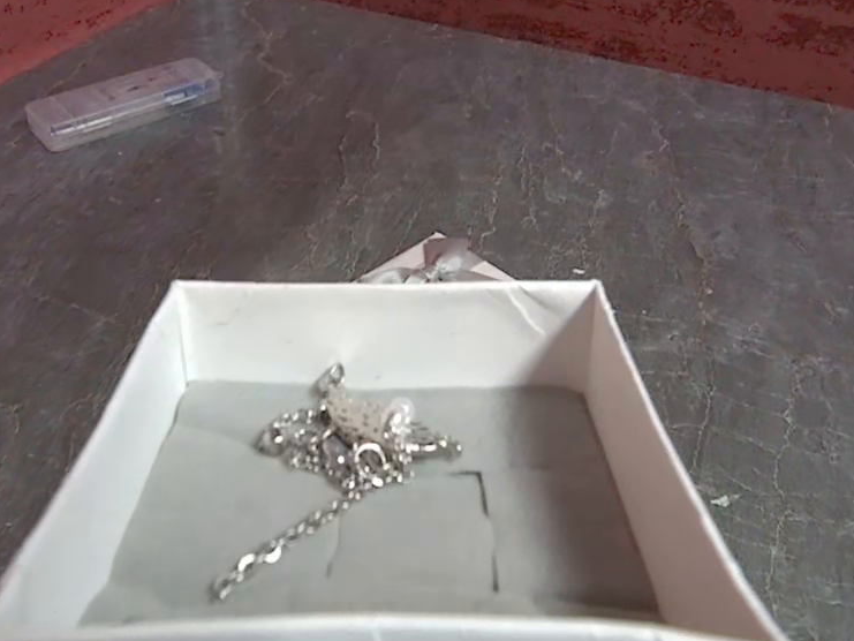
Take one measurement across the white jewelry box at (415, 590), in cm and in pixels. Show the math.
Physical size ≈ 7.0 cm
Edges: (3, 579), (761, 601)
Size in pixels = √((761 - 3)² + (601 - 579)²) = 758 px
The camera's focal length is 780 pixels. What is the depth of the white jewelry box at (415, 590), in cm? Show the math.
Distance from the camera = focal length · physical size / size in pixels = 780 · 7.0 / 758 = 7.2 cm
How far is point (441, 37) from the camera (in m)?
0.644
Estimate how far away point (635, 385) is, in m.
0.113
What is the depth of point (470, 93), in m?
0.568
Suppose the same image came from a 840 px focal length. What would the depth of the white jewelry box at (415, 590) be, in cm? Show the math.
Distance from the camera = focal length · physical size / size in pixels = 840 · 7.0 / 758 = 7.8 cm
